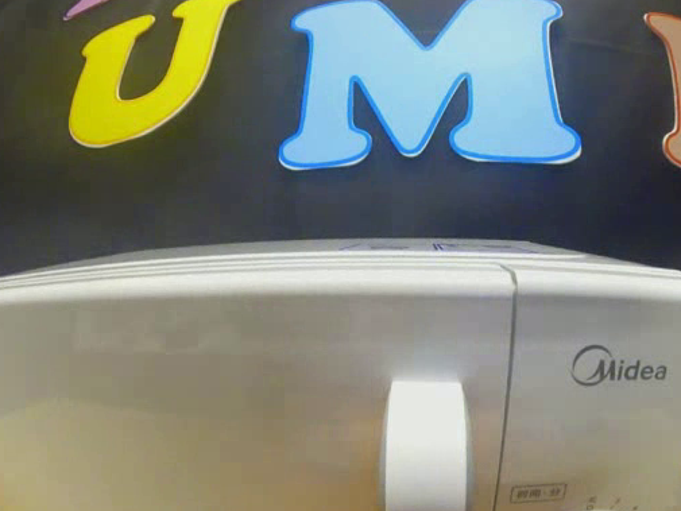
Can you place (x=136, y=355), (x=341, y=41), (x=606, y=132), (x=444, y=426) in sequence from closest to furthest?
(x=444, y=426) < (x=136, y=355) < (x=606, y=132) < (x=341, y=41)

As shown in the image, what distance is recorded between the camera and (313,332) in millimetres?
108

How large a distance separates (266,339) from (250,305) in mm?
11

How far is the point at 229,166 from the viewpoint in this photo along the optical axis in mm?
551

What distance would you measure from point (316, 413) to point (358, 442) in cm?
1.5

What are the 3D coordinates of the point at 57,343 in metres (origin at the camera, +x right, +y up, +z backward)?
(-0.097, -0.025, -0.125)

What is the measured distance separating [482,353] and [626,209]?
17.81 inches

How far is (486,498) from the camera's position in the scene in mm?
101

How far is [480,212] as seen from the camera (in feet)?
1.568

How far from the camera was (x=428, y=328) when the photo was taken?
0.103 m

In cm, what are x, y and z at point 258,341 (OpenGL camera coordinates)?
(-2.1, -2.4, -11.0)

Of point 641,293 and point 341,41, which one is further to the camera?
point 341,41

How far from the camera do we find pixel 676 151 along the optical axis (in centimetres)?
41.5

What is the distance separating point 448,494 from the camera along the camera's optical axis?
3.12 inches

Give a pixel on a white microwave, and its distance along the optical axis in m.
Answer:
(198, 438), 0.116 m

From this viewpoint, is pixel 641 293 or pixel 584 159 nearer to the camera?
pixel 641 293

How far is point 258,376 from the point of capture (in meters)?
0.111

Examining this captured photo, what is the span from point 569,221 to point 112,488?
0.495m
